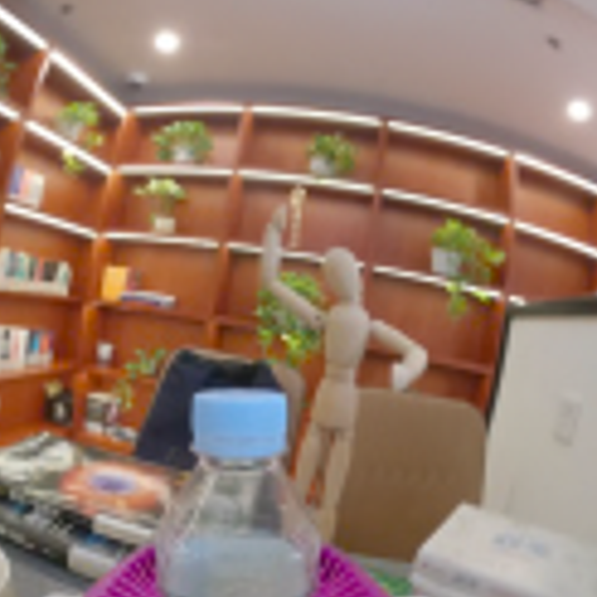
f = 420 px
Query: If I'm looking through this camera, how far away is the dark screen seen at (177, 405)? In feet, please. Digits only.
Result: 3.2
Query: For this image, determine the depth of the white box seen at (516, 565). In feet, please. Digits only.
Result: 1.0
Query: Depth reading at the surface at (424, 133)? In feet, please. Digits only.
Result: 7.3
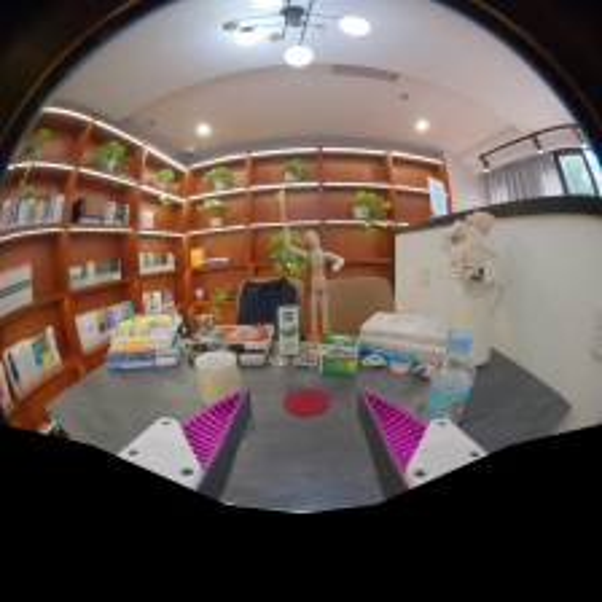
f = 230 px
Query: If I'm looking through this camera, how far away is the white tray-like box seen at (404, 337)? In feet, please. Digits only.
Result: 1.8
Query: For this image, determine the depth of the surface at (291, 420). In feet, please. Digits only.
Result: 1.2
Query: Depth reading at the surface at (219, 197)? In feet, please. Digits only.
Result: 8.0
